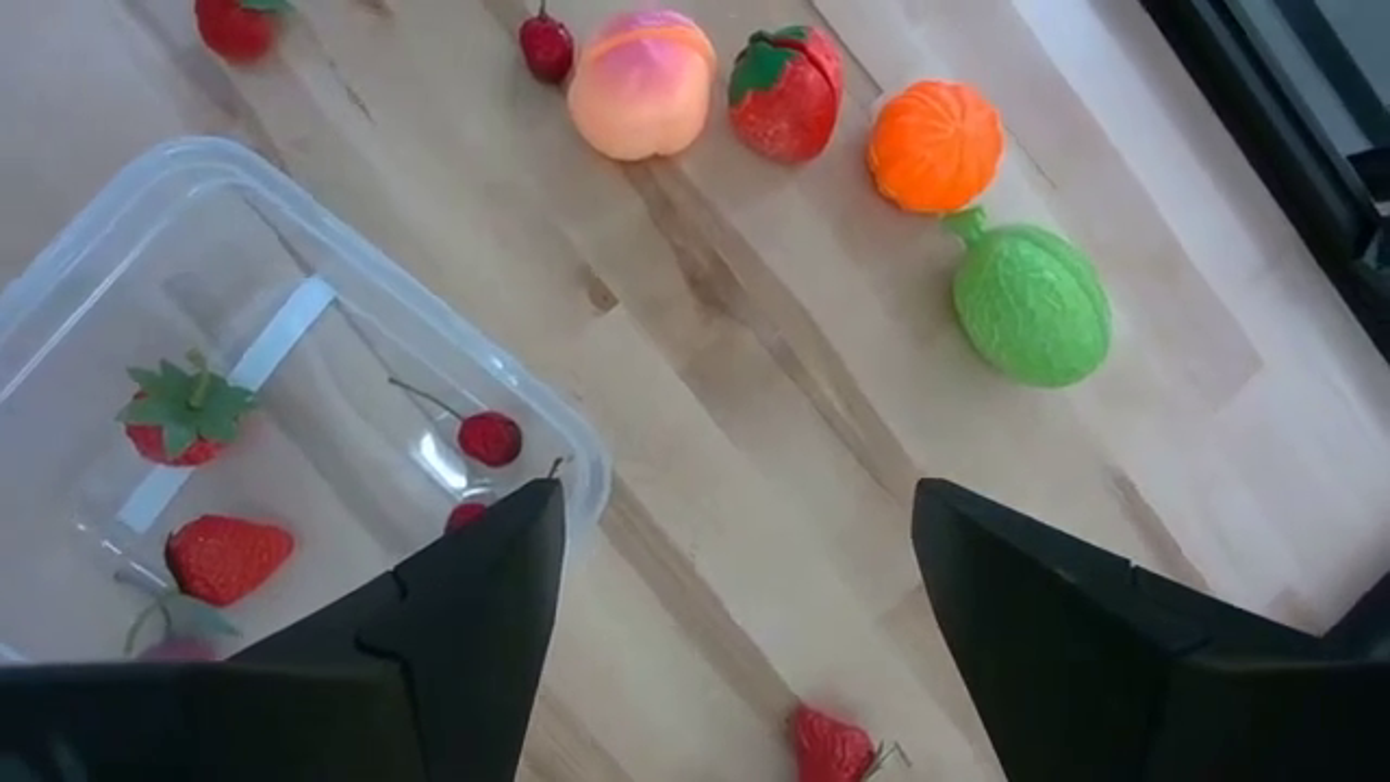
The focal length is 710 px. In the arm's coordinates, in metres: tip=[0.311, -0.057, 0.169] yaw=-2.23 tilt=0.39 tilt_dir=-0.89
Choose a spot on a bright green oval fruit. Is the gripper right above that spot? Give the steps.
Bright green oval fruit: at (1030, 294)
Going straight down, the gripper lands at: (676, 445)
Offset right in the picture ≈ 0.132 m
Offset up in the picture ≈ 0.059 m
Picture right, in the arm's axes = (cos(yaw), sin(yaw)) = (cos(-2.23), sin(-2.23)) = (-0.612, -0.790)
Picture up, in the arm's axes = (-sin(yaw), cos(yaw)) = (0.790, -0.612)
Move = offset right × picture right + offset up × picture up = 0.132 × (-0.612, -0.790) + 0.059 × (0.790, -0.612) = (-0.034, -0.140) m
Goal = tip + move = (0.311, -0.057) + (-0.034, -0.140) = (0.277, -0.197) m
Length of the move = √((-0.034)² + (-0.140)²) = 0.144 m
Lined up (within 0.02 m)? 0.144 ≥ 0.02, so no
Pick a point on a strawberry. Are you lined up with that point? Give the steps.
Strawberry: at (181, 415)
Going straight down, the gripper lands at: (676, 445)
Offset right in the picture ≈ -0.170 m
Offset up in the picture ≈ 0.012 m
Picture right, in the arm's axes = (cos(yaw), sin(yaw)) = (cos(-2.23), sin(-2.23)) = (-0.612, -0.790)
Picture up, in the arm's axes = (-sin(yaw), cos(yaw)) = (0.790, -0.612)
Move = offset right × picture right + offset up × picture up = -0.170 × (-0.612, -0.790) + 0.012 × (0.790, -0.612) = (0.114, 0.127) m
Goal = tip + move = (0.311, -0.057) + (0.114, 0.127) = (0.425, 0.070) m
Length of the move = √(0.114² + 0.127²) = 0.171 m
Lined up (within 0.02 m)? 0.171 ≥ 0.02, so no
